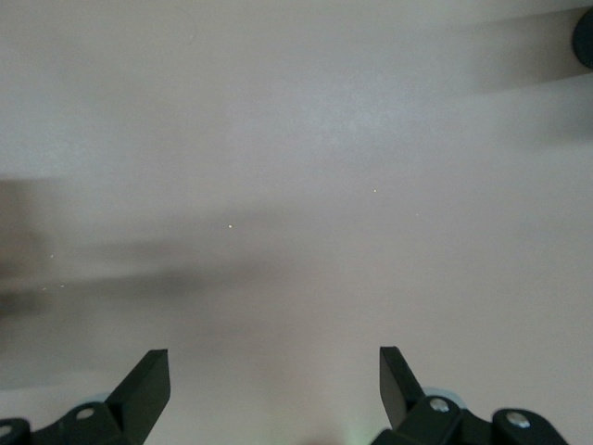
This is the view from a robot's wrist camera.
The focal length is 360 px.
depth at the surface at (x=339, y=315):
63 centimeters
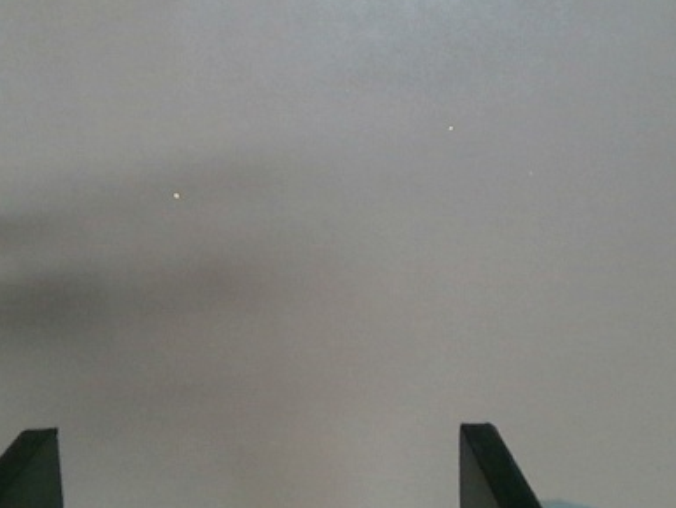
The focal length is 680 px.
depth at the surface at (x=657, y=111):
59 centimeters
